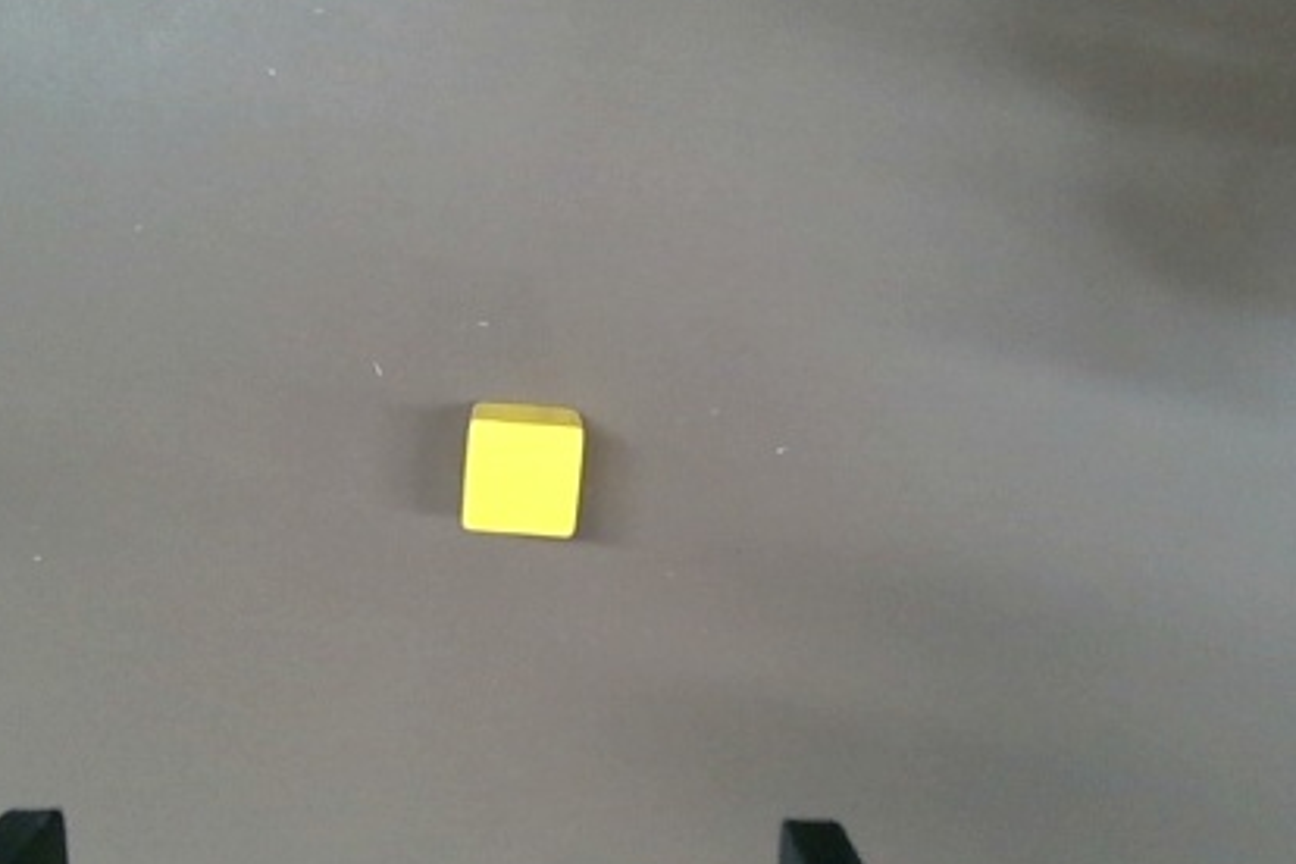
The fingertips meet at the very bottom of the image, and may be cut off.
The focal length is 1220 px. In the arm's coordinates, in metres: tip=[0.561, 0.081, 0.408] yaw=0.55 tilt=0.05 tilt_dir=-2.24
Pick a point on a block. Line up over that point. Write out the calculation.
Block: at (524, 449)
Spot straight below the gripper: (523, 435)
Offset right in the picture ≈ 0.001 m
Offset up in the picture ≈ -0.006 m
Picture right, in the arm's axes = (cos(yaw), sin(yaw)) = (cos(0.55), sin(0.55)) = (0.853, 0.523)
Picture up, in the arm's axes = (-sin(yaw), cos(yaw)) = (-0.523, 0.853)
Move = offset right × picture right + offset up × picture up = 0.001 × (0.853, 0.523) + (-0.006) × (-0.523, 0.853) = (0.004, -0.005) m
Goal = tip + move = (0.561, 0.081) + (0.004, -0.005) = (0.565, 0.076) m
Length of the move = √(0.004² + (-0.005)²) = 0.006 m
Lined up to begin with (within 0.02 m)? 0.006 < 0.02, so yes
